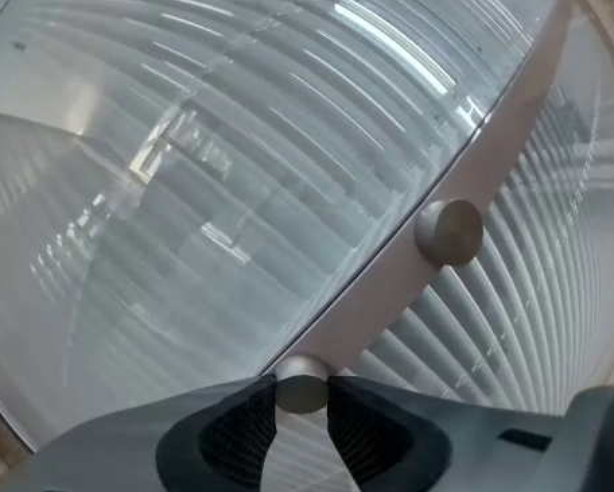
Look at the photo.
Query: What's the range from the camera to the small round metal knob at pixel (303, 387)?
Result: Approx. 3.3 inches.
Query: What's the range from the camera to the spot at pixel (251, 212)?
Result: Approx. 4.5 inches.
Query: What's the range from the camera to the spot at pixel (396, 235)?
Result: Approx. 3.6 inches.
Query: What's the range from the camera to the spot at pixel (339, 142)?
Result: Approx. 4.6 inches.
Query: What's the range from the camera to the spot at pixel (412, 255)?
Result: Approx. 3.6 inches.
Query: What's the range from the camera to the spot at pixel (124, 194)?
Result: Approx. 4.1 inches.
